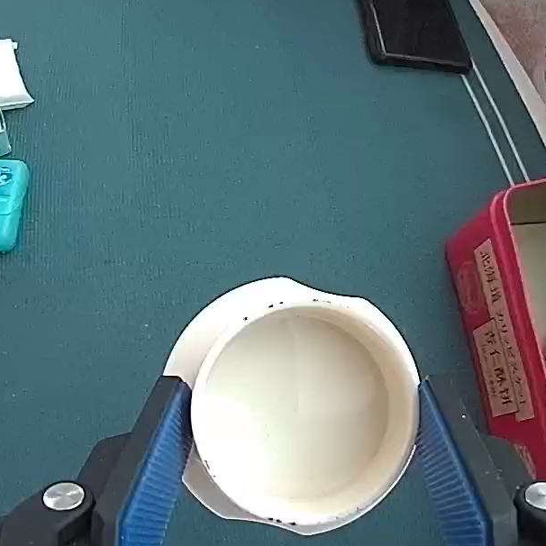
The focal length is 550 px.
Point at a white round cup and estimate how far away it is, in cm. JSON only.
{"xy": [304, 395], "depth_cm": 11.9}
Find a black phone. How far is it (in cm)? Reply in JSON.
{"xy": [409, 26], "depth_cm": 36.9}
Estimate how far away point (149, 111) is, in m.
0.307
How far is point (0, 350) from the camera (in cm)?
23.8
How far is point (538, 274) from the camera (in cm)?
31.3
